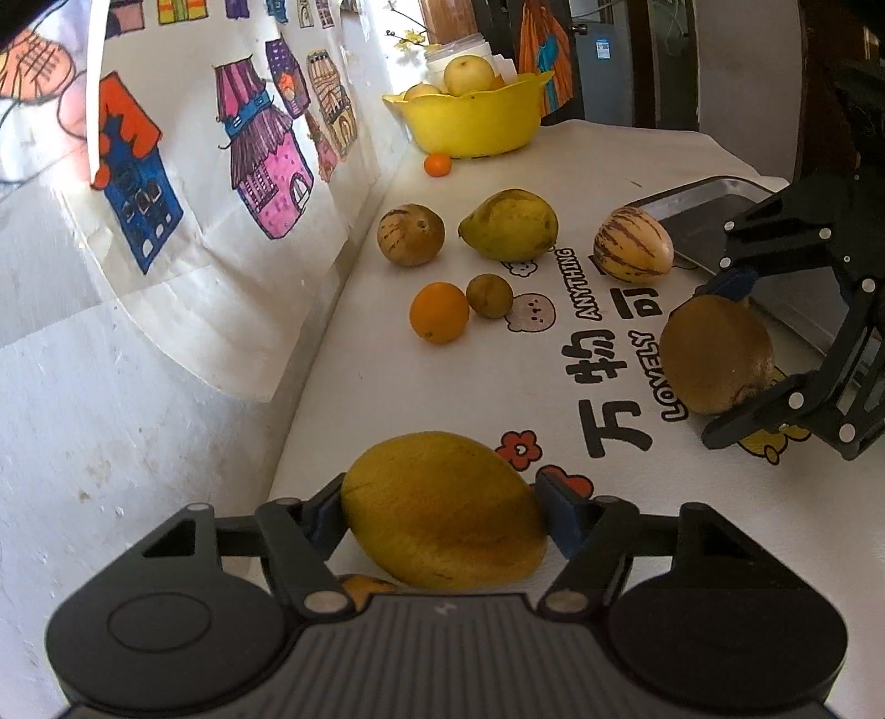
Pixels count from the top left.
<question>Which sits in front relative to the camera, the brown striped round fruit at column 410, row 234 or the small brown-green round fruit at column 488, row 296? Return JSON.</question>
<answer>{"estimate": "small brown-green round fruit"}</answer>
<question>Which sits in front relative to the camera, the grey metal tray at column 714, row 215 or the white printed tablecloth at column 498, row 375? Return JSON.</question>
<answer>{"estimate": "white printed tablecloth"}</answer>
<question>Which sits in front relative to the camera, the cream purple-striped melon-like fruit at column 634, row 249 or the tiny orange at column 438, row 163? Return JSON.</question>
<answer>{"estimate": "cream purple-striped melon-like fruit"}</answer>
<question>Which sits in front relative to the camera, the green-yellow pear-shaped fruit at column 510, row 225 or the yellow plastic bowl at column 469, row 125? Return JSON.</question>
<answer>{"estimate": "green-yellow pear-shaped fruit"}</answer>
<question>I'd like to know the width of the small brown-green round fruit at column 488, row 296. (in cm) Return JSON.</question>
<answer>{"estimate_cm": 2.9}</answer>
